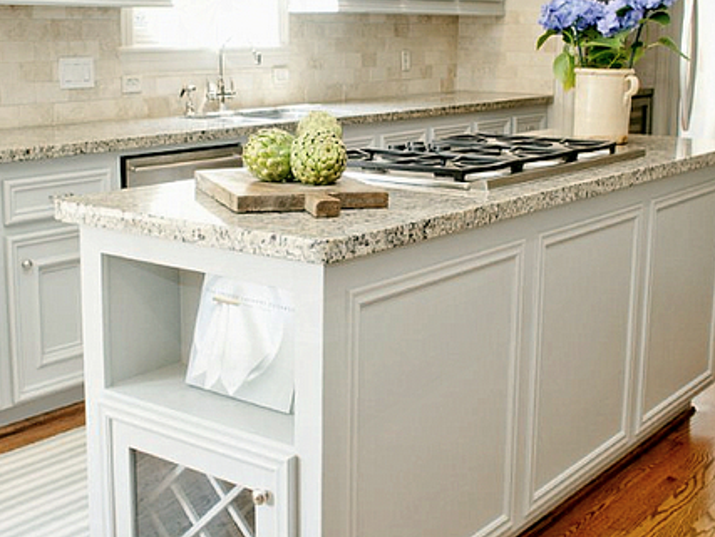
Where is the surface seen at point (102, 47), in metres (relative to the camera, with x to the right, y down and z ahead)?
(-0.98, -0.85, 4.17)

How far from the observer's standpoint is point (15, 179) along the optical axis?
10.7ft

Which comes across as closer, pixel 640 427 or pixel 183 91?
pixel 640 427

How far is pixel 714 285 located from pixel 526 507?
52.5 inches

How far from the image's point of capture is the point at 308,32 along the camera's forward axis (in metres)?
5.20

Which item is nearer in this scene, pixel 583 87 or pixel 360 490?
pixel 360 490

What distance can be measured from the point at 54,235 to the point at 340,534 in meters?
1.75

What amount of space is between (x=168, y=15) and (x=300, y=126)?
2.39 m

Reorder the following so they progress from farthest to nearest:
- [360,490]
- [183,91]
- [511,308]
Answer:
[183,91]
[511,308]
[360,490]

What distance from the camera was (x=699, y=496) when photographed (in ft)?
10.1

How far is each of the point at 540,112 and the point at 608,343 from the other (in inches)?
123

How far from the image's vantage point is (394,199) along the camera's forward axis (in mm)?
2295

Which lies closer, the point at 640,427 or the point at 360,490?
the point at 360,490

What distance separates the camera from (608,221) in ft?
9.29

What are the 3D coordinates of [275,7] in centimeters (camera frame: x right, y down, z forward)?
(-38, -121, 501)

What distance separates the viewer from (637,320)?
10.1ft

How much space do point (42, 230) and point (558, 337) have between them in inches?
64.5

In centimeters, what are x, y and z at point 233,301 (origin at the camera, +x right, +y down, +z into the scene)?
(-24, 6, 213)

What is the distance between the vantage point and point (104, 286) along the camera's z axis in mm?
2232

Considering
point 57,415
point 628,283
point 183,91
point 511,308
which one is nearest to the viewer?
point 511,308

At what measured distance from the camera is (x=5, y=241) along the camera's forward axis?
326cm

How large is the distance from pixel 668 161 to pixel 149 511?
170 cm

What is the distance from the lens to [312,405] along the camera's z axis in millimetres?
1942
